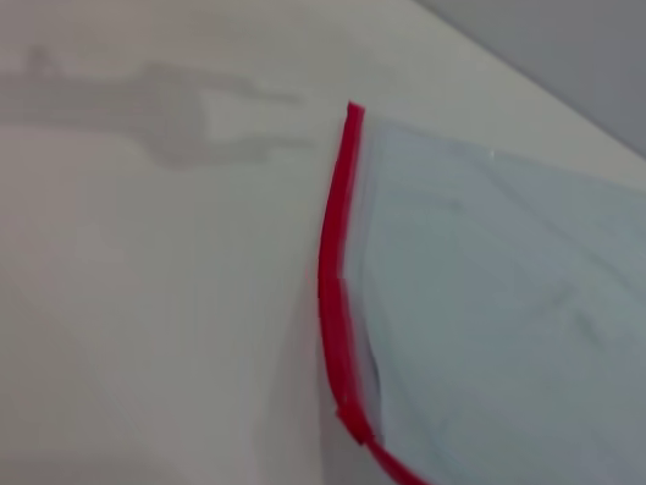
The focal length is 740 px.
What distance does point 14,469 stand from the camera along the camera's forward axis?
0.682ft

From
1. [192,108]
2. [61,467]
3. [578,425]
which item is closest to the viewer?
[61,467]

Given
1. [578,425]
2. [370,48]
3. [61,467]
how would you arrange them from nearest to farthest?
[61,467], [578,425], [370,48]

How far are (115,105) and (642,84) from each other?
0.938 ft

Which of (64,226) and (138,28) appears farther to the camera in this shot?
(138,28)

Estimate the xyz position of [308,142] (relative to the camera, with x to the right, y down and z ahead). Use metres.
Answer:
(-0.007, -0.050, 0.366)

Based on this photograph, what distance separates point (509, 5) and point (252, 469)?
358 millimetres

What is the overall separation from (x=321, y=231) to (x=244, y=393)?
0.094 metres

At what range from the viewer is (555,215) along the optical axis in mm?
364

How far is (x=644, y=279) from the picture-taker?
0.341m

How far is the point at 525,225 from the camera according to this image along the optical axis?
35.3cm

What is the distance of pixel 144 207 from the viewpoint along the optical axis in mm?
304

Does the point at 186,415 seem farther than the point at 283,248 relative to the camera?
No

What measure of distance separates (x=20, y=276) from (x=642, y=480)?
8.96 inches

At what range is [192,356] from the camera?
252 mm

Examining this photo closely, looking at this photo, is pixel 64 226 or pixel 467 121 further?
pixel 467 121

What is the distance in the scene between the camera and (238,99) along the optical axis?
382 mm

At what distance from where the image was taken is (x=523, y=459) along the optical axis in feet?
0.820

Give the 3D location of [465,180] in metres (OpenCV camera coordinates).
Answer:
(0.071, -0.031, 0.371)

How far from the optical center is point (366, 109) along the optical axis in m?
0.403

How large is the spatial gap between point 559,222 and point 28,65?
26.8 centimetres

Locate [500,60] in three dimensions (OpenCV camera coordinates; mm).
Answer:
(115, -118, 487)

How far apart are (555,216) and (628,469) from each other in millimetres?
140
